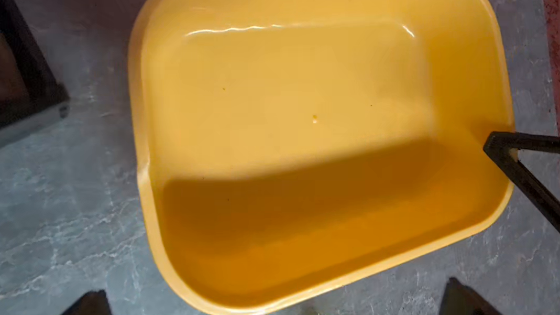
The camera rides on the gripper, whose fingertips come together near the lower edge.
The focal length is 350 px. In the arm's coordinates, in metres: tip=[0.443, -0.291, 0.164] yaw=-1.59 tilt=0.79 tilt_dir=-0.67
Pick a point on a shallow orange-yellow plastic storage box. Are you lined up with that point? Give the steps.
Shallow orange-yellow plastic storage box: at (321, 98)
Spot straight below the gripper: (152, 220)
Offset right in the image ~ 0.107 m
Offset up in the image ~ 0.076 m
Image right, in the arm's axes = (cos(yaw), sin(yaw)) = (cos(-1.59), sin(-1.59)) = (-0.019, -1.000)
Image up, in the arm's axes = (-sin(yaw), cos(yaw)) = (1.000, -0.019)
Move = offset right * image right + offset up * image up = 0.107 * (-0.019, -1.000) + 0.076 * (1.000, -0.019) = (0.074, -0.108) m
Goal = tip + move = (0.443, -0.291) + (0.074, -0.108) = (0.517, -0.399) m
Length of the move = sqrt(0.074**2 + (-0.108)**2) = 0.131 m
Lined up (within 0.02 m)? 0.131 >= 0.02, so no
